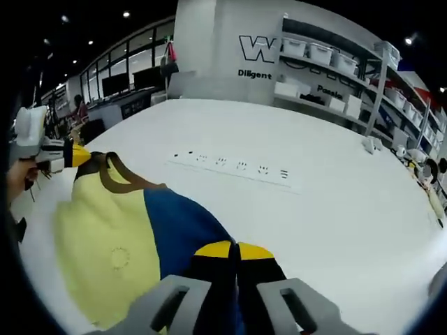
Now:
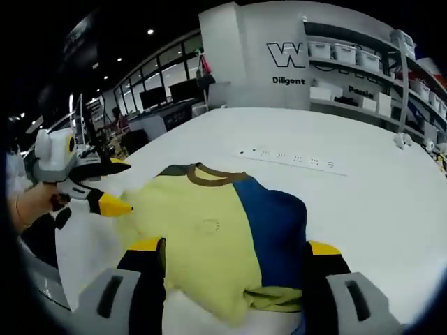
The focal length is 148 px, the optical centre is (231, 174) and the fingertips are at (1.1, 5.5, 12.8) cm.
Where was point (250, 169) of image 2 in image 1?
[177, 179]
